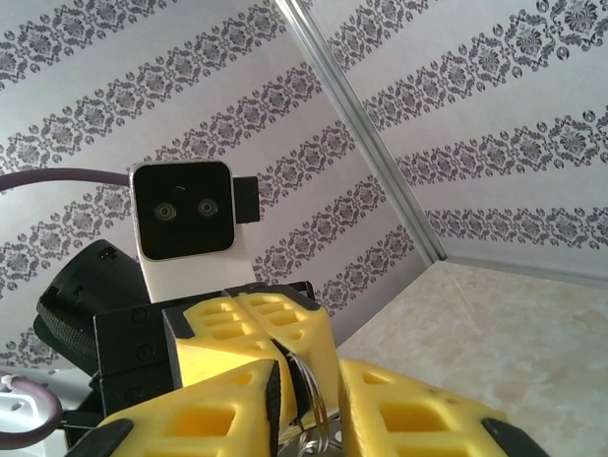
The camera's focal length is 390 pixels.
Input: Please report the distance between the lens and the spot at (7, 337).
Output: Maybe 0.637 meters.
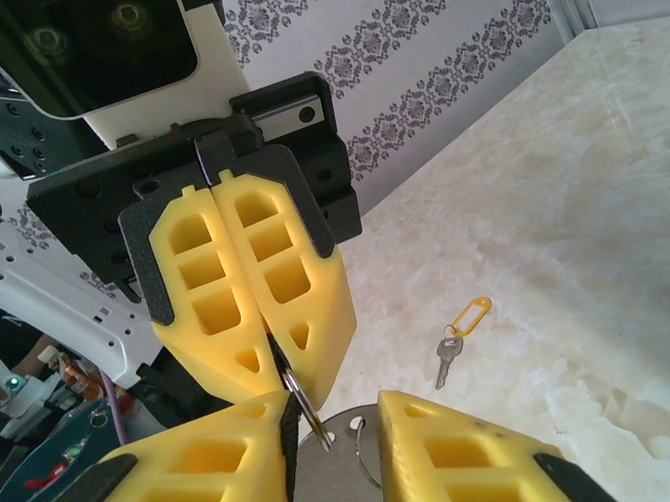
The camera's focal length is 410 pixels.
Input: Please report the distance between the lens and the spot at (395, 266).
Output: Maybe 0.538 meters.
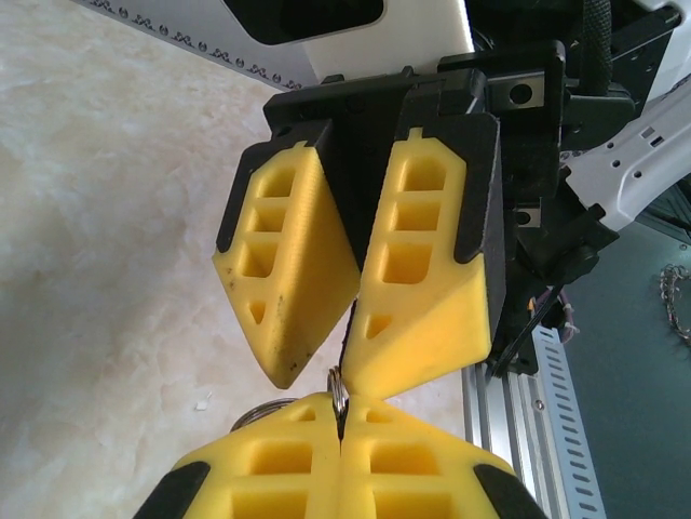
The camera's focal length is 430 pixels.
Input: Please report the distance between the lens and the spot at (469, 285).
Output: Maybe 0.087 meters.
